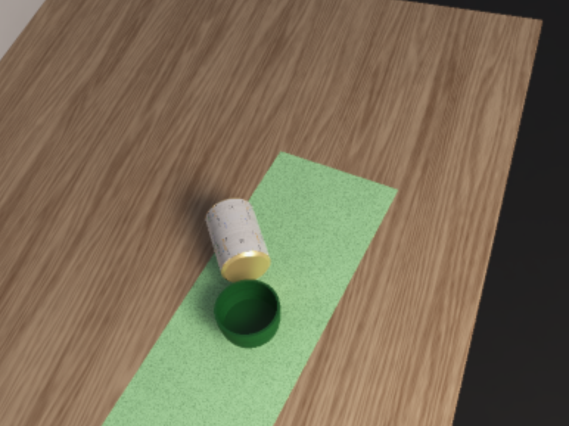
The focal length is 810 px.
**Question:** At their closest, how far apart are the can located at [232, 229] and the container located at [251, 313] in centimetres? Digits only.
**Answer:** 1.9

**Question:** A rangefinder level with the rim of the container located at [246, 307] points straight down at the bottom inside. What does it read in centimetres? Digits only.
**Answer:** 4.0

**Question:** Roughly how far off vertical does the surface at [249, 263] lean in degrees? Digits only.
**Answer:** 1

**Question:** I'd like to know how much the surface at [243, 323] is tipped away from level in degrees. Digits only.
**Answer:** 0

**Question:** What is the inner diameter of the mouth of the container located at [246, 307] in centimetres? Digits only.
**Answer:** 8.5

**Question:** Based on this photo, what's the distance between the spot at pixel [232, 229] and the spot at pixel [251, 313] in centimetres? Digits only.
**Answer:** 12.5

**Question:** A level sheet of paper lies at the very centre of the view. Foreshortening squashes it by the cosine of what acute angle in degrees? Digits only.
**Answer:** 37

